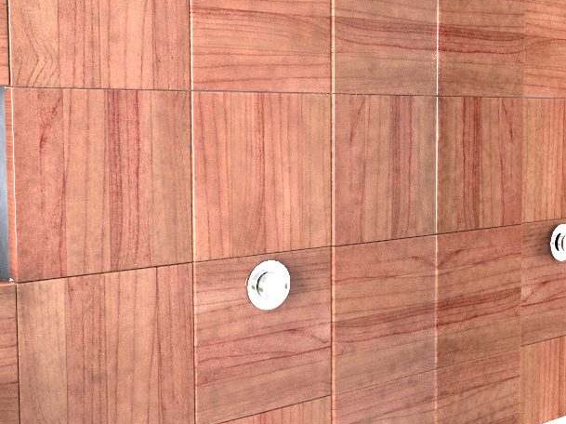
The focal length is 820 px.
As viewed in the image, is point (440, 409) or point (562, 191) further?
point (440, 409)

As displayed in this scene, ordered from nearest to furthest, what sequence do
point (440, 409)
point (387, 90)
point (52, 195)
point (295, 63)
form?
point (52, 195), point (295, 63), point (387, 90), point (440, 409)

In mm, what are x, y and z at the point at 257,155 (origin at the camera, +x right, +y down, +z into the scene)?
(-48, -110, 1611)

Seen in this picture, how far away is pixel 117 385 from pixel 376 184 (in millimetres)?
668

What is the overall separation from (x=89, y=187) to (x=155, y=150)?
0.44ft

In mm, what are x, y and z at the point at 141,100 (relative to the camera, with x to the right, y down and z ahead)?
(-248, -197, 1477)

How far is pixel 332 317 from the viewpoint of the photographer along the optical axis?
1747 mm

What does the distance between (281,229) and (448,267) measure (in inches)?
17.3

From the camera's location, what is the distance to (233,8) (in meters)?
1.55

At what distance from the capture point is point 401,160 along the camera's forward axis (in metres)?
1.80

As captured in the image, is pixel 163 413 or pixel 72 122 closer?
pixel 72 122

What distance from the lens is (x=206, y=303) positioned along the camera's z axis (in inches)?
62.3

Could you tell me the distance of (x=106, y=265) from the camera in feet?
4.83

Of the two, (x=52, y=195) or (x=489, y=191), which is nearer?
(x=52, y=195)

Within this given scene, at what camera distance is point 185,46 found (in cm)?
151

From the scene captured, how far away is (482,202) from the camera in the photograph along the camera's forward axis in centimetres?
175

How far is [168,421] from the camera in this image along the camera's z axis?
1.57m

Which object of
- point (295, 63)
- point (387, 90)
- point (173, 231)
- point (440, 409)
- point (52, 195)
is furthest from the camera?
point (440, 409)

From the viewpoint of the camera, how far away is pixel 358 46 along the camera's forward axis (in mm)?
1709

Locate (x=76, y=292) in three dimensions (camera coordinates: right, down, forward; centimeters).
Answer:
(-35, 14, 145)

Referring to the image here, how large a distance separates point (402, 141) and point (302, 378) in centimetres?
55

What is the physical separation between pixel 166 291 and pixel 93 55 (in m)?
0.44

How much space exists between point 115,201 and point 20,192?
160 millimetres
